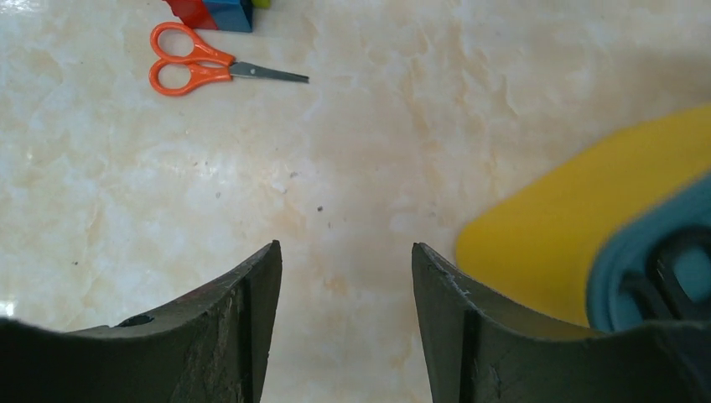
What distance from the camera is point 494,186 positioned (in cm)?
22.9

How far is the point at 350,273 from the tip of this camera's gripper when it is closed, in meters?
0.075

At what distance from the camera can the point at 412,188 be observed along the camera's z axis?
8.84 inches

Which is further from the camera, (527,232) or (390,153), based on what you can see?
(390,153)

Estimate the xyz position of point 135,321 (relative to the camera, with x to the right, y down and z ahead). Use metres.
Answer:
(-0.046, 0.024, 0.075)

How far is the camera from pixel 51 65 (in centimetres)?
20.7

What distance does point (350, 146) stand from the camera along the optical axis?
0.727 feet

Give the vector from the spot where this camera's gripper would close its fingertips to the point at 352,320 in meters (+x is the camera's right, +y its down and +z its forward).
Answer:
(0.002, 0.050, 0.072)

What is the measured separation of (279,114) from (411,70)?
0.086 m

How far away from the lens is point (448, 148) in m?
0.226

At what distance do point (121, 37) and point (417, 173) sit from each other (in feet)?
0.636

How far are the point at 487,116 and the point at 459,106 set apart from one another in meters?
0.019

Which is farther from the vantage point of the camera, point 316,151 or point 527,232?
point 316,151

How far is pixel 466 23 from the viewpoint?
22.8cm

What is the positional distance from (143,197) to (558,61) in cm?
27.2

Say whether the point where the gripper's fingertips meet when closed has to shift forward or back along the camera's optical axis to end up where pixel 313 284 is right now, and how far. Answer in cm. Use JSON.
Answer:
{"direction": "forward", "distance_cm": 7.0}

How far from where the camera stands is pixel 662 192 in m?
0.106

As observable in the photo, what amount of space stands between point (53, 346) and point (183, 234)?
187 millimetres

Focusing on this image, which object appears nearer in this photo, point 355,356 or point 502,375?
point 502,375

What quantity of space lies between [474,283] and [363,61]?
0.538ft

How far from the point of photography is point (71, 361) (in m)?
0.042

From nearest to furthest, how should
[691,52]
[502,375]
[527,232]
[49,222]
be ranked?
[502,375]
[527,232]
[49,222]
[691,52]

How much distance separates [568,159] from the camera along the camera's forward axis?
0.233m

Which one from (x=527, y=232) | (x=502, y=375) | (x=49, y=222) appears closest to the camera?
(x=502, y=375)

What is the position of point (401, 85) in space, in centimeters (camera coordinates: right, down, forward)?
(2.8, -7.3, 22.4)

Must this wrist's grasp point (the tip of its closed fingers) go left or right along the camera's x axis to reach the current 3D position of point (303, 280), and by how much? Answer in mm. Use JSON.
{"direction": "left", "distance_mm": 28}

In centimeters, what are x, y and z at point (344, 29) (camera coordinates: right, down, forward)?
(-0.7, -10.7, 22.2)
